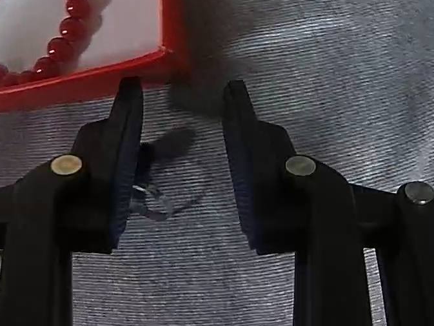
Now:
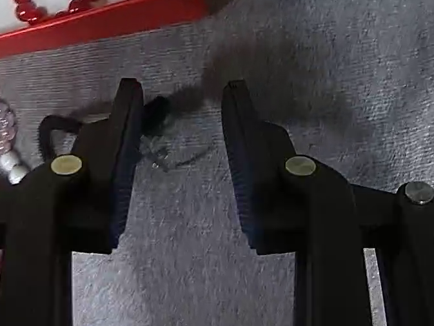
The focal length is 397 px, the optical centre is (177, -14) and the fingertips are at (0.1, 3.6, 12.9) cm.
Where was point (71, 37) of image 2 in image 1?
[38, 101]
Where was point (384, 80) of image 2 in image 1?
[376, 140]
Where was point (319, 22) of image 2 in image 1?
[308, 86]
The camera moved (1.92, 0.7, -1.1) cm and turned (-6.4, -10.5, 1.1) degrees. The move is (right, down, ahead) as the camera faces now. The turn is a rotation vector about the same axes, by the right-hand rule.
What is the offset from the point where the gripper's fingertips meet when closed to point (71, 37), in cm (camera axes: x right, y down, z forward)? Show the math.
Same point in image 1: (38, 101)
Lens distortion: too large to triangulate
Depth by eye ≈ 16.4 cm
Right of the camera ≈ -4.5 cm
Down from the camera ≈ 2.2 cm
Offset = (right, down, depth) - fingertips = (-4.5, 2.2, 16.4) - (0.1, 3.6, 12.9) = (-4.6, -1.4, 3.5) cm
Between the fingers? no
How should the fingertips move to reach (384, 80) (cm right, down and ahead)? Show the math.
Same point in image 1: (376, 140)
Lens distortion: too large to triangulate
Depth by eye ≈ 11.7 cm
Right of the camera ≈ 6.9 cm
Down from the camera ≈ 3.1 cm
Offset = (right, down, depth) - fingertips = (6.9, 3.1, 11.7) - (0.1, 3.6, 12.9) = (6.8, -0.5, -1.2) cm
Between the fingers? no
